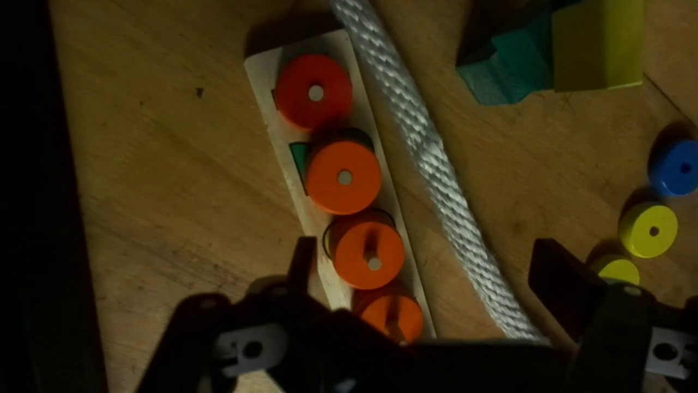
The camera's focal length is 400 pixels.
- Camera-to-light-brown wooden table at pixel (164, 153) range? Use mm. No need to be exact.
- The depth at the light-brown wooden table at pixel (164, 153) is 201 millimeters.
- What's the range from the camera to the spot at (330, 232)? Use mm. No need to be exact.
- The spot at (330, 232) sits 207 millimeters from the camera.
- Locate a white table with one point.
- I'd need a view that shows the white table, and this one doesn't.
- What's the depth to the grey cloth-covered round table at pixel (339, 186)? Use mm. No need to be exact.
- The camera can't see the grey cloth-covered round table from here.
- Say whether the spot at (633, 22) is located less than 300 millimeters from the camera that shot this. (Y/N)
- Y
